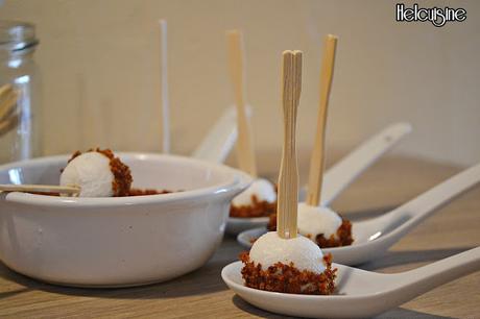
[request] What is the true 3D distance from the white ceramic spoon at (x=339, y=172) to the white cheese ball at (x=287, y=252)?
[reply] 0.17 m
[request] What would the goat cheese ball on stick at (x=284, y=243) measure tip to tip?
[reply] 0.08 m
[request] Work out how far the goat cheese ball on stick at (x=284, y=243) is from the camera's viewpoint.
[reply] 0.41 m
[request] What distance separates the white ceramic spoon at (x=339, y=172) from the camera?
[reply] 0.57 m
